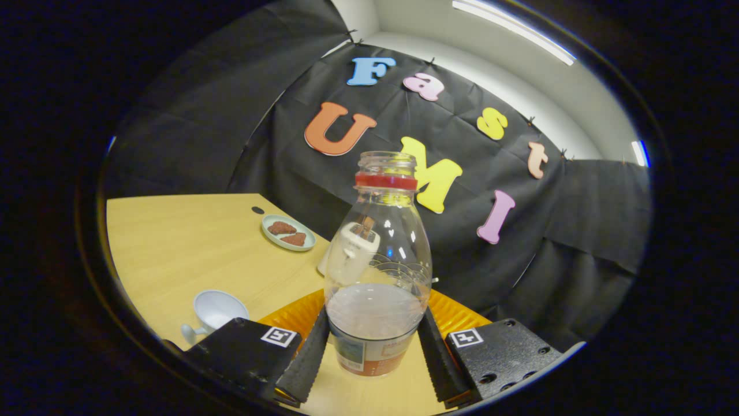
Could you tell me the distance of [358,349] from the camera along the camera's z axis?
0.087m

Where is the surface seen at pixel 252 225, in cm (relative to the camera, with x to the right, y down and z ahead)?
(-43.4, 4.1, 56.9)

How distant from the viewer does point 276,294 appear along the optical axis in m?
0.360

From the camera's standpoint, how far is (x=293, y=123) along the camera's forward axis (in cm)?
83.6

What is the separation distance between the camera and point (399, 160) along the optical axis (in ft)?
0.302

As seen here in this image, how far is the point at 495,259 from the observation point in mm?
843

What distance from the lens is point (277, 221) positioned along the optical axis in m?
0.671

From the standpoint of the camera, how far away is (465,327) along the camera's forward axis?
0.257 feet

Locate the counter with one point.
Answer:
(190, 242)

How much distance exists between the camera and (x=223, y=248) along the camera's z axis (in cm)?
38.3

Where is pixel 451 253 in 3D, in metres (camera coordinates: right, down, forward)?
(0.372, 0.212, 0.846)

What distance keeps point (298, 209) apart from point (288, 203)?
0.213ft

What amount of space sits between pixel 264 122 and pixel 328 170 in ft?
1.837

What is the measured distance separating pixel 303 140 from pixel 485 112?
1.054m

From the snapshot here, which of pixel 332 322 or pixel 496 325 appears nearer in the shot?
pixel 496 325

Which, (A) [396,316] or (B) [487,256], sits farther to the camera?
(B) [487,256]

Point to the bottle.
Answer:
[377,271]

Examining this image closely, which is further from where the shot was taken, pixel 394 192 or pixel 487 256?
pixel 487 256

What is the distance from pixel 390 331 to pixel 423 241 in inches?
2.40
